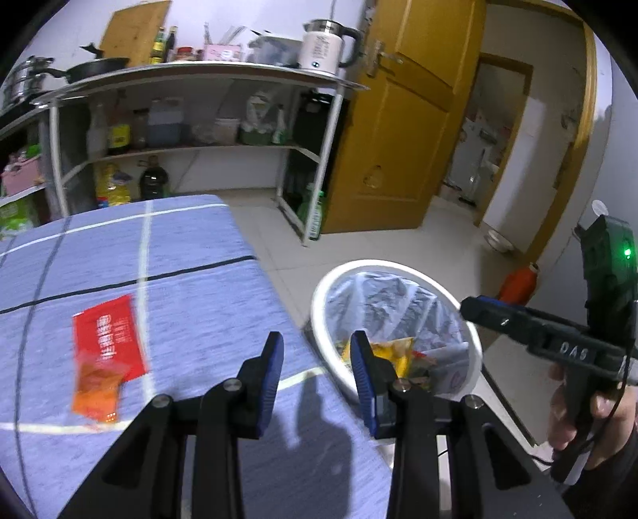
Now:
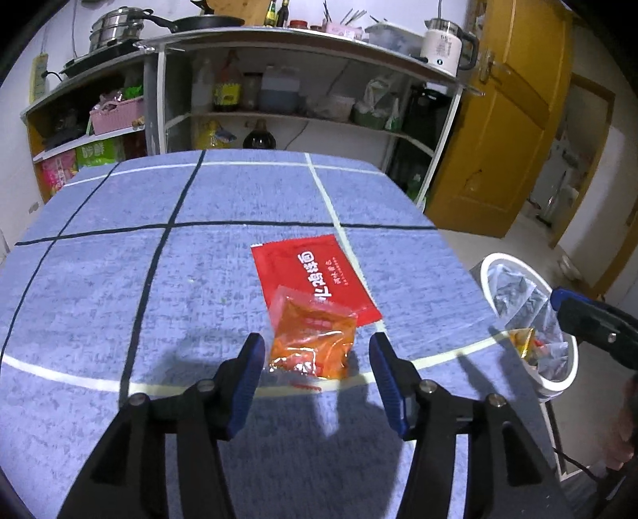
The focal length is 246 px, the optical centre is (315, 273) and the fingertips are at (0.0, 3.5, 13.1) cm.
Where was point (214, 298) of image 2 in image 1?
[49, 363]
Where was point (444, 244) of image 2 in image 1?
[254, 274]
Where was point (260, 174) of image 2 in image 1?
[103, 236]
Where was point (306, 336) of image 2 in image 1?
[89, 390]
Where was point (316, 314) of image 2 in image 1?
[95, 372]
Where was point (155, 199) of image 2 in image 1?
[29, 278]
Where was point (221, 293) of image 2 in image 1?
[53, 358]
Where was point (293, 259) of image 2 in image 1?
[95, 324]
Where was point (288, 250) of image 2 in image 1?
[93, 316]
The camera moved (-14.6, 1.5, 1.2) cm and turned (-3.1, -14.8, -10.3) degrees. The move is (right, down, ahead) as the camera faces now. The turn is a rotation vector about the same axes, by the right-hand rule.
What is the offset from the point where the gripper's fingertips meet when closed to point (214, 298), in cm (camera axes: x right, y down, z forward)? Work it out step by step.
In image 1: (49, 363)
Lens distortion: too large to triangulate
Depth by eye ≈ 15.8 cm
Right of the camera ≈ -6.9 cm
Down from the camera ≈ 1.7 cm
Offset = (right, down, depth) - fingertips = (-6.9, 1.7, 15.8) - (0.0, 3.5, 13.1) = (-6.9, -1.8, 2.7) cm
Between the fingers? no
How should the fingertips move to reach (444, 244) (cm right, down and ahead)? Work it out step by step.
In image 1: (254, 274)
Lens distortion: too large to triangulate
Depth by eye ≈ 26.0 cm
Right of the camera ≈ 15.3 cm
Down from the camera ≈ -3.5 cm
Offset = (right, down, depth) - fingertips = (15.3, -3.5, 26.0) - (0.0, 3.5, 13.1) = (15.3, -7.0, 12.9) cm
Between the fingers? no
